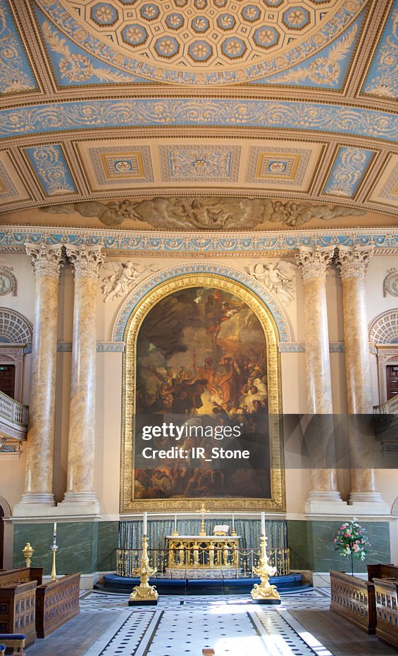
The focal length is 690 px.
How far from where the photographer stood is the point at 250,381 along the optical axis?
62.3 feet

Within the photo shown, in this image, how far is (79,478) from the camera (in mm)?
17622

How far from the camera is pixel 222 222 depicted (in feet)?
64.6

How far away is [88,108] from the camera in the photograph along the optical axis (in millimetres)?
15848

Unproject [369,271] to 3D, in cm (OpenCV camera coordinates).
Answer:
(482, -160, 1946)

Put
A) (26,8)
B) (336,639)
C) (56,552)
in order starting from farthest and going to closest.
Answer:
(56,552), (26,8), (336,639)

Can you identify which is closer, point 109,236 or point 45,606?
point 45,606

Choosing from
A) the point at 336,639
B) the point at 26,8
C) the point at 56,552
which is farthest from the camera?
the point at 56,552

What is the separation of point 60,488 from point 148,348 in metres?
4.39

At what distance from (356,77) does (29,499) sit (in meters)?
12.5

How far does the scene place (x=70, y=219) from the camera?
1948 cm

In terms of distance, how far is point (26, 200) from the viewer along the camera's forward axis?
18.9 m

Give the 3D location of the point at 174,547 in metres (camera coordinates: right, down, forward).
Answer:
(-0.60, 5.39, 17.00)

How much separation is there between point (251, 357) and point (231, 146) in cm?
575

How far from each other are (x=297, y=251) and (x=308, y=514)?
23.5 feet

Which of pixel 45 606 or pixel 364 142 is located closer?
pixel 45 606

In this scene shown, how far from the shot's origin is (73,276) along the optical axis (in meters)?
19.3

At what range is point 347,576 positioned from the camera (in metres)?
12.0

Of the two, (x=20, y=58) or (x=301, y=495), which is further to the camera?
(x=301, y=495)

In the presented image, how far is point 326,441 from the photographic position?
18.1 meters

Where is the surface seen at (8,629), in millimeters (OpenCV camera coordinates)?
(-2522, 4002, 9206)

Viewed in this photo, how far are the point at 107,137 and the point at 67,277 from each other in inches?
169

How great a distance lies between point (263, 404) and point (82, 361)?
5045 mm
